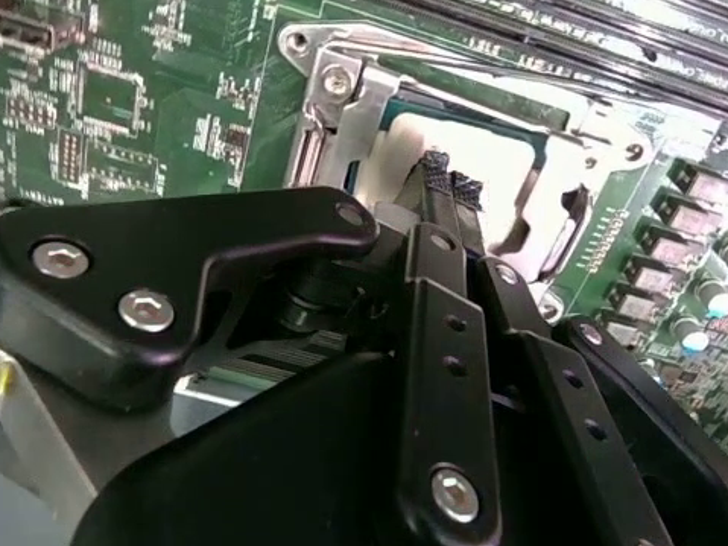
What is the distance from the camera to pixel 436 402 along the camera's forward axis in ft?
0.244

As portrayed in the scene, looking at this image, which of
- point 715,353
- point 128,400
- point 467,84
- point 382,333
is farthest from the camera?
point 715,353

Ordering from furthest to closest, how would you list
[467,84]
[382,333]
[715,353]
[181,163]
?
[715,353]
[181,163]
[467,84]
[382,333]

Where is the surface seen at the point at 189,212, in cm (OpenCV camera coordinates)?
(-2.6, -0.9, 9.2)

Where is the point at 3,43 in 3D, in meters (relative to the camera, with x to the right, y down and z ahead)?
(-0.093, -0.060, 0.156)

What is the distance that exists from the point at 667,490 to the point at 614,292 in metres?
0.097

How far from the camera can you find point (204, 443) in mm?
65

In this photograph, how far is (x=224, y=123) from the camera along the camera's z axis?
16.3 centimetres

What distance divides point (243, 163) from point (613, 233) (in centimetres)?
10.8

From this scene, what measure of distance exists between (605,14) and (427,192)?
0.200 feet

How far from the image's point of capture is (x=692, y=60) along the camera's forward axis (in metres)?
0.143

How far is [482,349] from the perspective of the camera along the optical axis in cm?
9.0

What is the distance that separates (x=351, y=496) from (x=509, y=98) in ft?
0.381

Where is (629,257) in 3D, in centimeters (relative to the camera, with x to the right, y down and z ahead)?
(8.0, -0.5, 17.7)

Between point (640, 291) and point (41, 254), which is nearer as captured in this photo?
point (41, 254)

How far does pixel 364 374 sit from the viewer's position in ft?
0.276

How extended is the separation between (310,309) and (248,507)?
50mm

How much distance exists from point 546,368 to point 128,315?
0.060m

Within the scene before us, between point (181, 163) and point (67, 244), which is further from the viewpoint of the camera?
point (181, 163)

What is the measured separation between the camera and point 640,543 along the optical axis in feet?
0.218

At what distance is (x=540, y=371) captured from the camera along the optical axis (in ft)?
0.301

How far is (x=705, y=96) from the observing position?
14.8 cm

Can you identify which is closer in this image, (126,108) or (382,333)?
(382,333)
